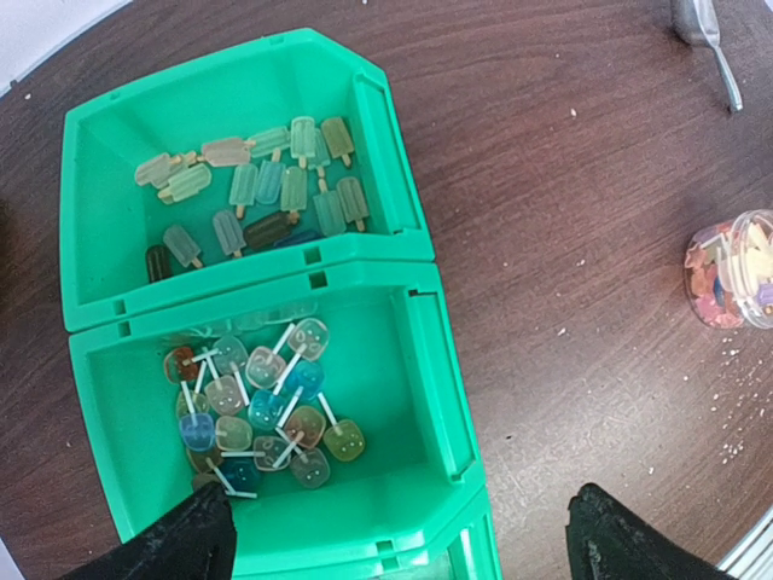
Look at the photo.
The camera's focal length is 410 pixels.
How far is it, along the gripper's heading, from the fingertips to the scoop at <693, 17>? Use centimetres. About 26.5 centimetres along the axis.
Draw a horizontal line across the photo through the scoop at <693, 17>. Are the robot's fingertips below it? Yes.
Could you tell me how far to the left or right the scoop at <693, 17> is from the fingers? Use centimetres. For the scoop at <693, 17>: 26.7 centimetres right.
